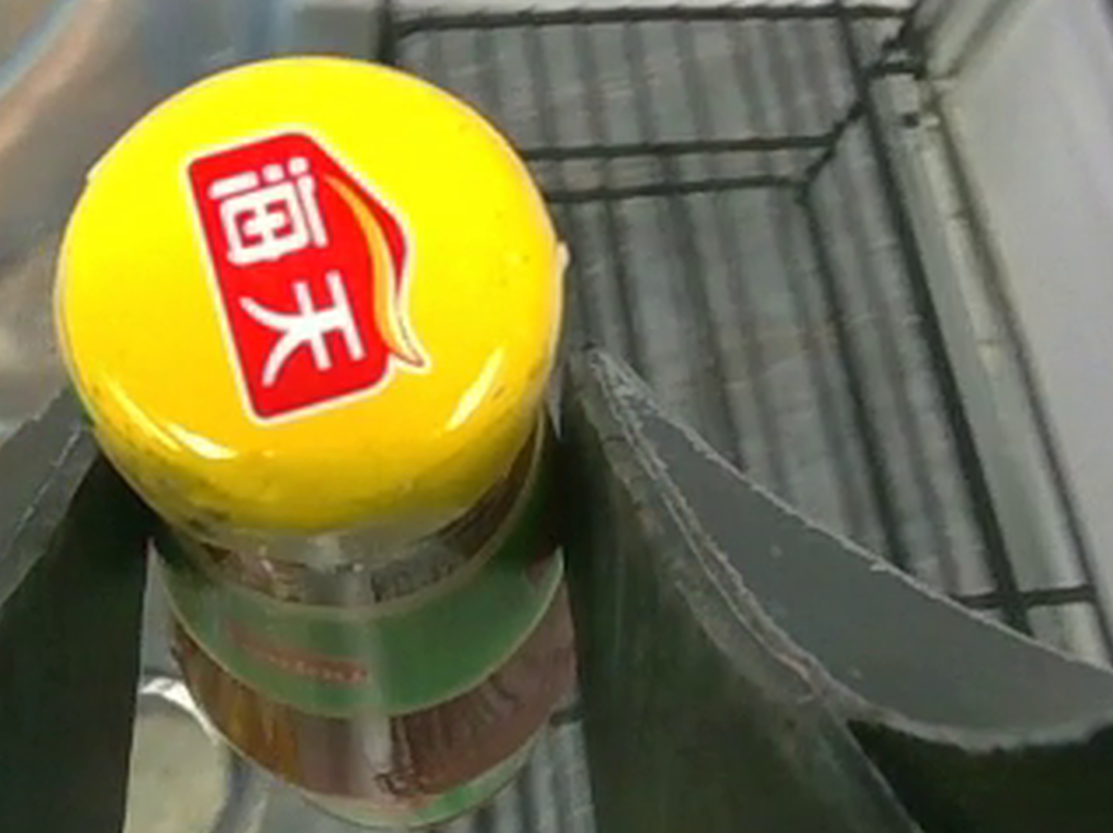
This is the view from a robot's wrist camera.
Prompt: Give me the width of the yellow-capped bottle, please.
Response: Approximately 30 mm.

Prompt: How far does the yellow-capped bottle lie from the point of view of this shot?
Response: Somewhere near 100 mm.

